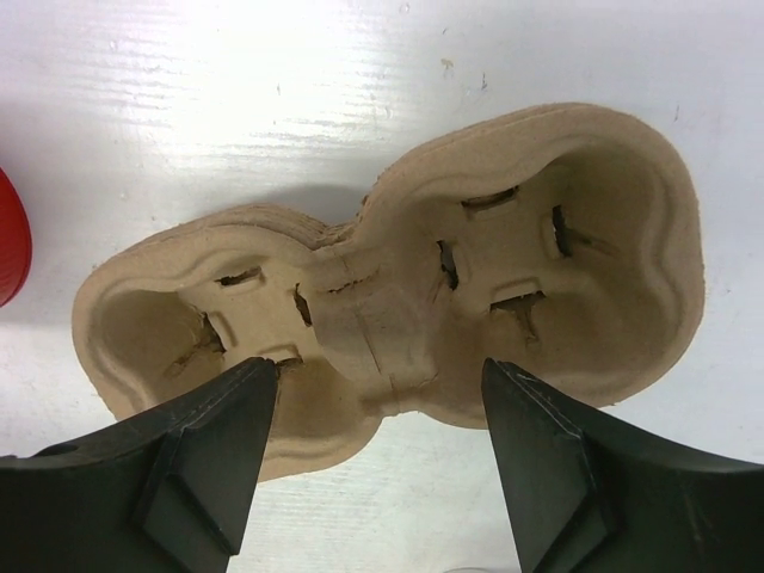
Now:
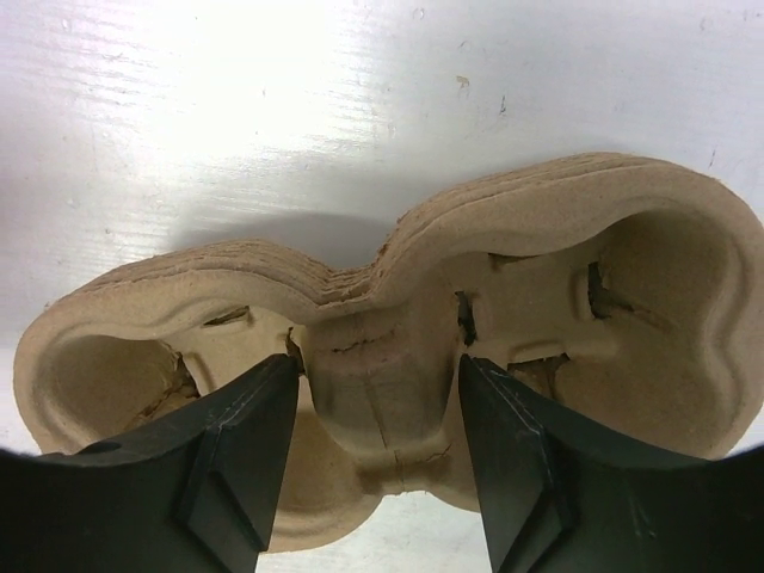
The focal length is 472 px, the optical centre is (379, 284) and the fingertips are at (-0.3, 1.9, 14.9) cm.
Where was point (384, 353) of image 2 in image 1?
[370, 289]
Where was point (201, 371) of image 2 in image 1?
[224, 328]
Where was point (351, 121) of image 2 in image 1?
[354, 106]
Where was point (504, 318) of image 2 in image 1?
[482, 262]
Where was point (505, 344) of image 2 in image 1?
[486, 286]
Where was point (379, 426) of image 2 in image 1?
[372, 354]
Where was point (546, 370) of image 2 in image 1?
[523, 306]
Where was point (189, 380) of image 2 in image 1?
[215, 337]
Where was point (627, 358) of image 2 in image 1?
[591, 289]
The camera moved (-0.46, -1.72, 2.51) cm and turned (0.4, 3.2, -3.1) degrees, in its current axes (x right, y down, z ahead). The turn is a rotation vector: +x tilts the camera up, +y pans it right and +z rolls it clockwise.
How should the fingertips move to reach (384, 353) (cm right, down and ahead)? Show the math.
In image 1: (370, 289)
Lens distortion: small
Without the rotation = (370, 289) rotated by (-0.4, -3.2, 3.1) degrees = (343, 291)
Disparity in y = 291 - 353 = -62 px
Pixels from centre = 291 - 284 = 7 px
Depth = (focal length · move down - pixels from centre · move ahead) / disparity = (472 · (-1.72) - 7 · 2.51) / (-62) = (-811.84 - 17.57) / (-62) = -829.41 / (-62) = 13.4 cm
Right of the camera = (x - centre x) · depth / focal length = (384 - 379) · 13.4 / 472 = 0.1 cm
Down from the camera = (y - centre y) · depth / focal length = (353 - 284) · 13.4 / 472 = 2.0 cm
From the fingertips = (right, down, depth) - fingertips = (0.1, 2.0, 13.4) - (-0.3, 1.9, 14.9) = (0.4, 0.1, -1.5) cm
Between the fingers? maybe
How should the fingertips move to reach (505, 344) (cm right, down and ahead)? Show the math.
In image 1: (486, 286)
Lens distortion: small
Without the rotation = (486, 286) rotated by (-0.4, -3.2, 3.1) degrees = (458, 294)
Disparity in y = 294 - 344 = -50 px
Pixels from centre = 294 - 284 = 10 px
Depth = (focal length · move down - pixels from centre · move ahead) / disparity = (472 · (-1.72) - 10 · 2.51) / (-50) = (-811.84 - 25.1) / (-50) = -836.94 / (-50) = 16.7 cm
Right of the camera = (x - centre x) · depth / focal length = (505 - 379) · 16.7 / 472 = 4.5 cm
Down from the camera = (y - centre y) · depth / focal length = (344 - 284) · 16.7 / 472 = 2.1 cm
From the fingertips = (right, down, depth) - fingertips = (4.5, 2.1, 16.7) - (-0.3, 1.9, 14.9) = (4.8, 0.2, 1.8) cm
Between the fingers? maybe
